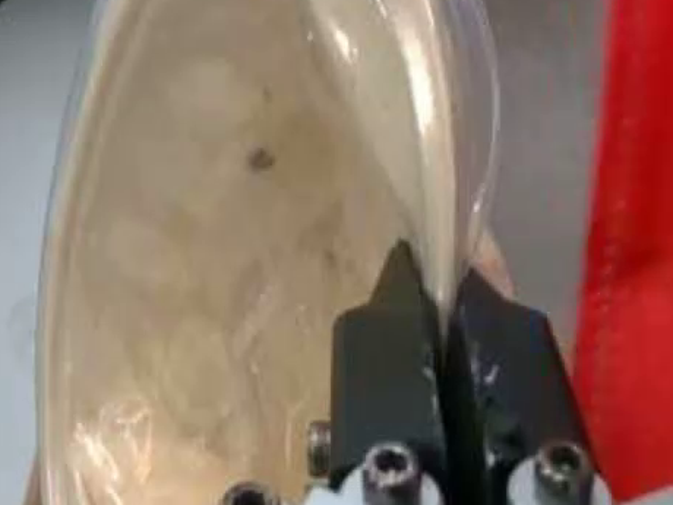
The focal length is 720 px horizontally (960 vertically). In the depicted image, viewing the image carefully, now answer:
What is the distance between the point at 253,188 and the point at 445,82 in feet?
0.245

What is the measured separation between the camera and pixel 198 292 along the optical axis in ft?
0.673

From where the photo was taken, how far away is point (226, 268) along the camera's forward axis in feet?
0.661

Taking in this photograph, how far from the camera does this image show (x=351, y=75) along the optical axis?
0.151 m

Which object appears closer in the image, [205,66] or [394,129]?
[394,129]

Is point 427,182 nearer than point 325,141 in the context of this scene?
Yes

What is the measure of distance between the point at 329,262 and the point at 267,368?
0.033m

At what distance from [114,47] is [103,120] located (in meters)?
0.017

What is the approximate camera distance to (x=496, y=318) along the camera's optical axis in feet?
0.414

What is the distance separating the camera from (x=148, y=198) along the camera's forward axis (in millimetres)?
200

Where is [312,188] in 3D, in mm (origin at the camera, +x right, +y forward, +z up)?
(-6, 183, 12)

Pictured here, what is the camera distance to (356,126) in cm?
15.8

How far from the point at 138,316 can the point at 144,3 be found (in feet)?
0.230

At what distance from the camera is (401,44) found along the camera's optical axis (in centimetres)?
13.4

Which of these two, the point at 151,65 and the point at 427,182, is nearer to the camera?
the point at 427,182

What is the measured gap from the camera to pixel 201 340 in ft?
0.680

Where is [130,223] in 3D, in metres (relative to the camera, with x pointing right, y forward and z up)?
(-0.057, 0.203, 0.006)
